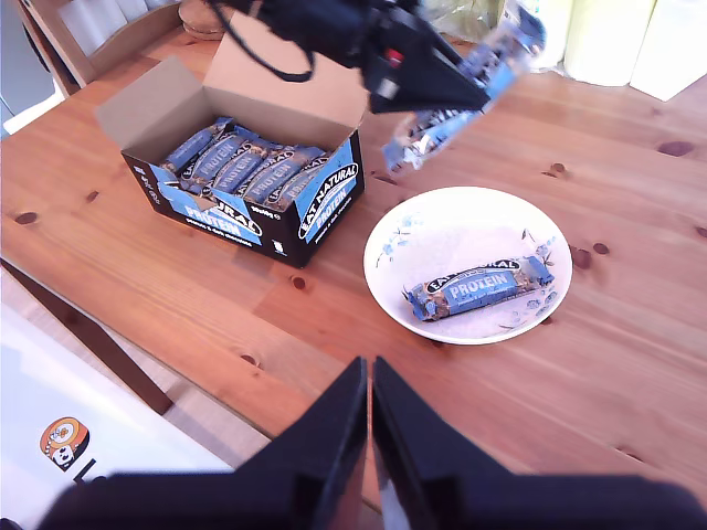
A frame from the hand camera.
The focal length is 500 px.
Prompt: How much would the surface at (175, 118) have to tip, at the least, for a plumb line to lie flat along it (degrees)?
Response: 0

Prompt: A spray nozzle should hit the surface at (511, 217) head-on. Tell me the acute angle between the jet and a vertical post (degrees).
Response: 51

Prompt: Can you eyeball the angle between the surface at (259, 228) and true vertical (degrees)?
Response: 1

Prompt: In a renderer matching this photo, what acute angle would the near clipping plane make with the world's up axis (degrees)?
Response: 50

